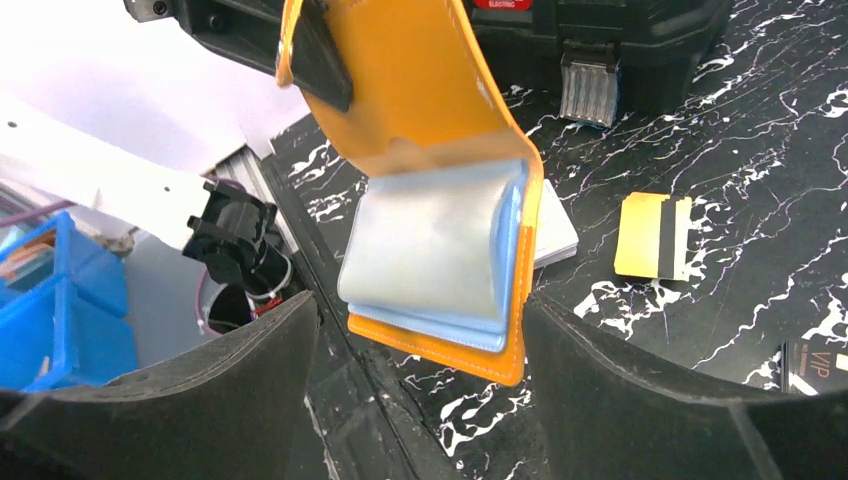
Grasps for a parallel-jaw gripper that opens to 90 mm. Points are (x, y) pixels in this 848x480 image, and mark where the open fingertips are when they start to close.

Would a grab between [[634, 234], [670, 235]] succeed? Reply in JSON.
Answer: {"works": false, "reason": "too_narrow"}

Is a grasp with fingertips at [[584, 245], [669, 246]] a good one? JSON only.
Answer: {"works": false, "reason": "finger_hits_object"}

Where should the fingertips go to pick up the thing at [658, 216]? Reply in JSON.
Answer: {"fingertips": [[607, 236], [698, 246]]}

